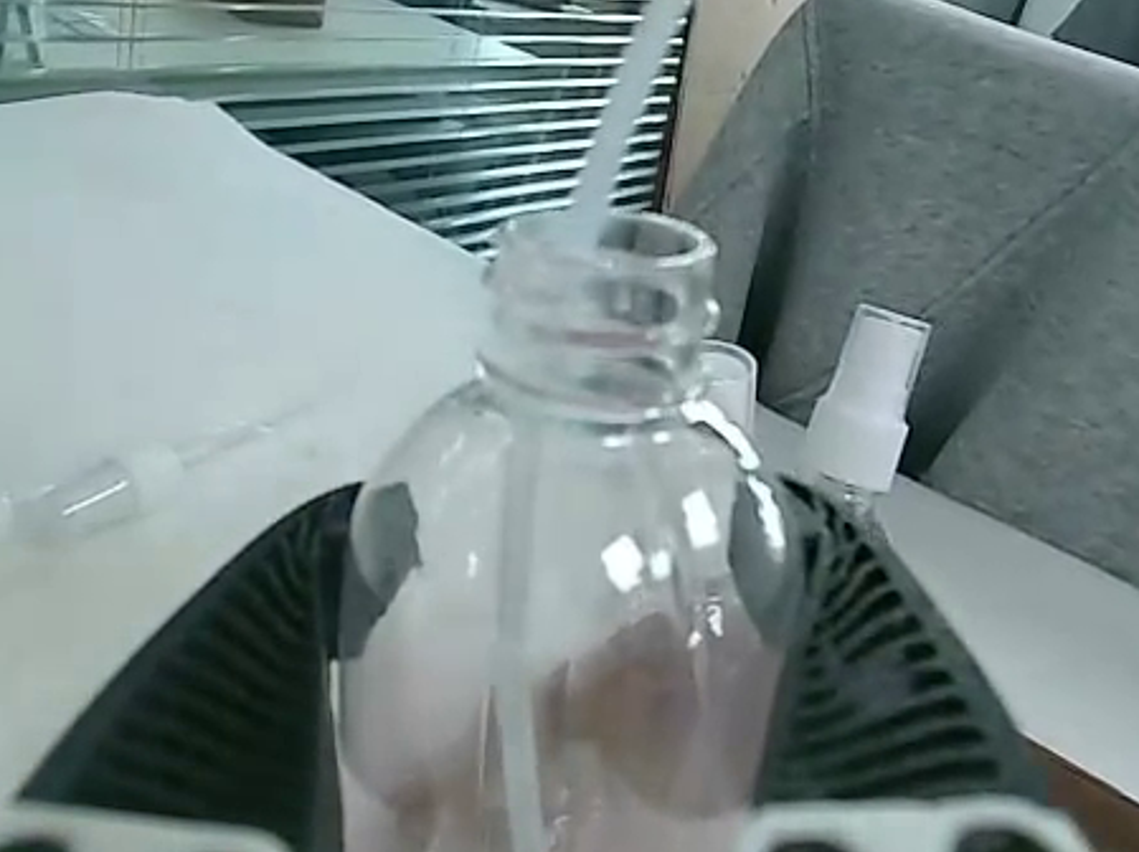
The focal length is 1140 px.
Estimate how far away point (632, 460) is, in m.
0.10
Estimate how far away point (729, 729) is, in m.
0.11
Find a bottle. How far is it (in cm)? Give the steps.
Location: (574, 584)
Endpoints: (346, 571), (800, 571)
Size in pixels = 800 - 346 = 454 px
Real size ≈ 4.4 cm
Distance = focal length * real size / size in pixels = 1140 * 4.4 / 454 = 11.0 cm
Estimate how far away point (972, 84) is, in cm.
47.2
